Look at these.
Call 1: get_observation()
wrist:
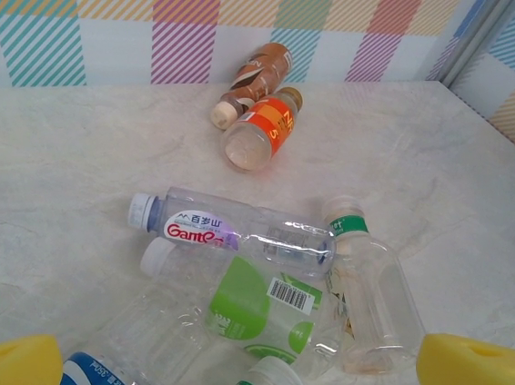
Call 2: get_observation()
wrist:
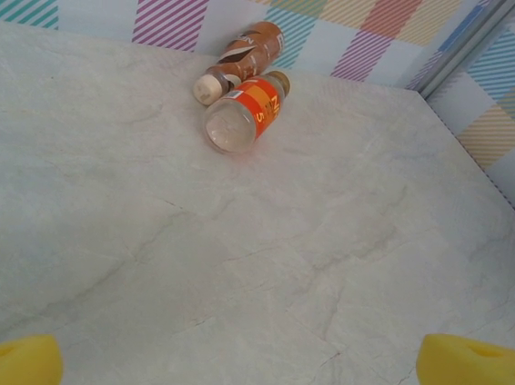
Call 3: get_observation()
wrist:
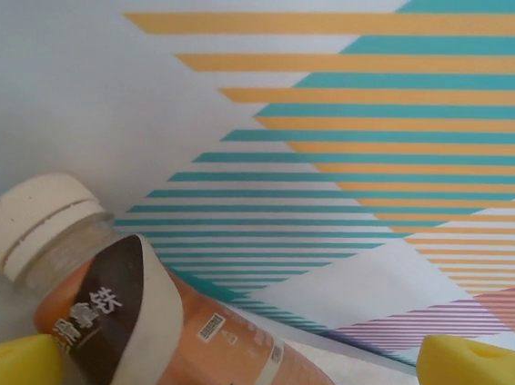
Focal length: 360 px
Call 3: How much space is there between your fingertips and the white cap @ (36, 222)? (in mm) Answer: 62
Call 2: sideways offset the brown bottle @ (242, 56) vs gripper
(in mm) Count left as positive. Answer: -8
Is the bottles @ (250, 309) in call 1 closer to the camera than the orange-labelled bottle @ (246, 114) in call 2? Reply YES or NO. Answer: YES.
